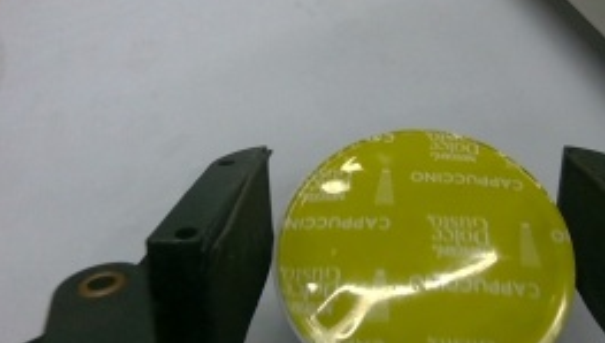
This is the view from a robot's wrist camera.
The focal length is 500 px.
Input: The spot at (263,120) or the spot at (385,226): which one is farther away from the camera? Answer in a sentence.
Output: It's the spot at (263,120).
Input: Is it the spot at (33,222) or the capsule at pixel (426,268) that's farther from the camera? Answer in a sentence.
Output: The spot at (33,222) is farther.
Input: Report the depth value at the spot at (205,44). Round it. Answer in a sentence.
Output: That's 7 inches.
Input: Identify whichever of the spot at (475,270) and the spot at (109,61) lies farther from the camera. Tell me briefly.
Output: the spot at (109,61)
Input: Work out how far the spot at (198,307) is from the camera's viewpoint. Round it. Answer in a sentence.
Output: I'd say 3 inches.
